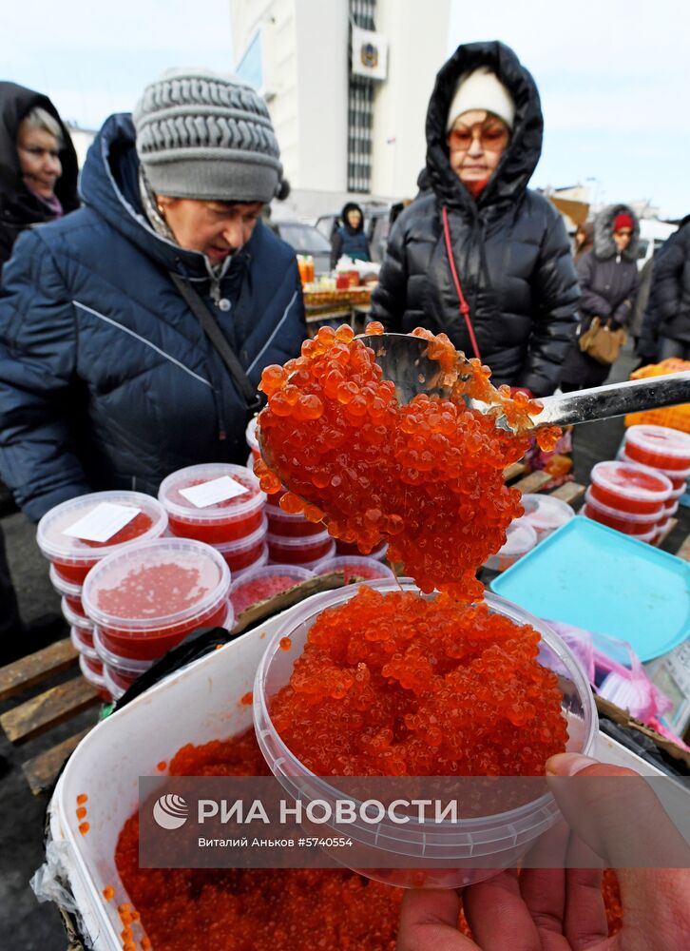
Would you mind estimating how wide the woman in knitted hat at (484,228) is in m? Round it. 0.5 m.
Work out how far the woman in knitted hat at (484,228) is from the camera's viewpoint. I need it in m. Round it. 1.7 m.
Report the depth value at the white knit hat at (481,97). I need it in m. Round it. 1.6 m.
